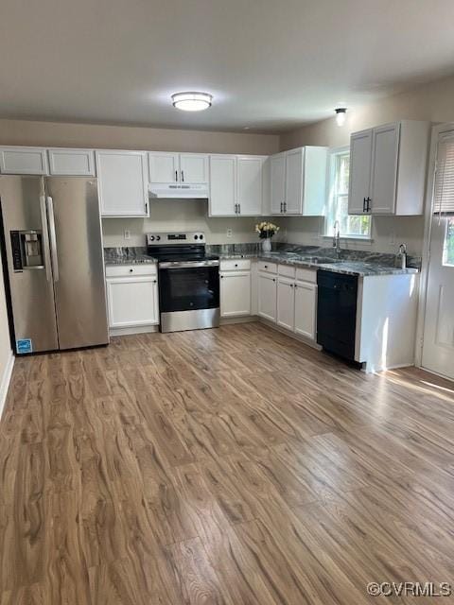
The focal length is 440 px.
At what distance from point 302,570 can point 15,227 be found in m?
3.99

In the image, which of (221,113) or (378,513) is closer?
(378,513)

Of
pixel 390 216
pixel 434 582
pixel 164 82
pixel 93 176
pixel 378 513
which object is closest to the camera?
pixel 434 582

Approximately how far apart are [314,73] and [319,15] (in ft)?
3.39

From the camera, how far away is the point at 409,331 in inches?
162

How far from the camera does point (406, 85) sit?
3.77m

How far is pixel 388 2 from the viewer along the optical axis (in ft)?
7.44

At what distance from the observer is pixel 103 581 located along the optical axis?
1.73 m

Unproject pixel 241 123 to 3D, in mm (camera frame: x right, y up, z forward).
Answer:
(179, 2190, 5355)

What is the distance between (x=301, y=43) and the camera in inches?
110

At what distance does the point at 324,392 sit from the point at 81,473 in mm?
1967

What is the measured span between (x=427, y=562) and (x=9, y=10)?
3.30 meters

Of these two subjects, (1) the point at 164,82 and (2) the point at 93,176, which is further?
(2) the point at 93,176

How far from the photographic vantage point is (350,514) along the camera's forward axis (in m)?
2.11

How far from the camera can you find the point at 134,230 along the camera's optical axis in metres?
5.68

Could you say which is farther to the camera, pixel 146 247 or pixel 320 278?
pixel 146 247

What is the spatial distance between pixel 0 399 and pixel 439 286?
372cm

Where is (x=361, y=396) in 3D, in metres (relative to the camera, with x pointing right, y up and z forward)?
(1.08, -0.75, 3.50)

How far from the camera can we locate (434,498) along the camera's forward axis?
2219mm

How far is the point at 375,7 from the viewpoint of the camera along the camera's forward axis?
7.61 feet

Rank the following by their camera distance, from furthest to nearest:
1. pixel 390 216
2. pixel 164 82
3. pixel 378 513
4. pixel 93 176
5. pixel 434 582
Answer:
pixel 93 176, pixel 390 216, pixel 164 82, pixel 378 513, pixel 434 582

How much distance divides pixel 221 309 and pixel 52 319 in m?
2.08

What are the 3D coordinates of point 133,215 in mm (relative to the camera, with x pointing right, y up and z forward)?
(-1127, 1058, 5301)
